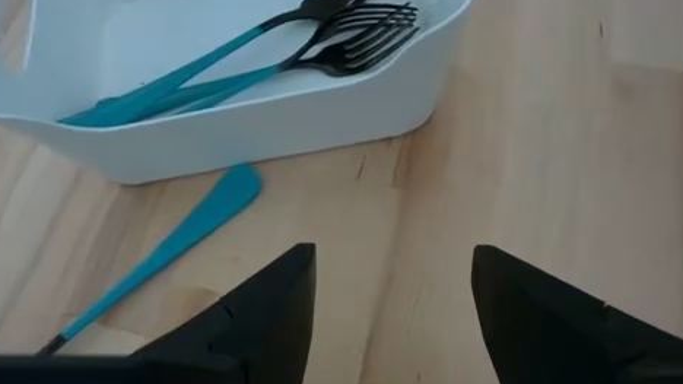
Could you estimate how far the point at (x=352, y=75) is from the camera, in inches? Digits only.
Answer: 9.6
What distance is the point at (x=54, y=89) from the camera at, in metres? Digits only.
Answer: 0.225
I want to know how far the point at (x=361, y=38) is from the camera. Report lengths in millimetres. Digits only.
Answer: 248
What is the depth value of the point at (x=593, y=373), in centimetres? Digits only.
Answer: 6.1
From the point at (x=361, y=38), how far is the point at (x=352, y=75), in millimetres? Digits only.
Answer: 21
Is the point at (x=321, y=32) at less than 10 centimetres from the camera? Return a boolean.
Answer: false
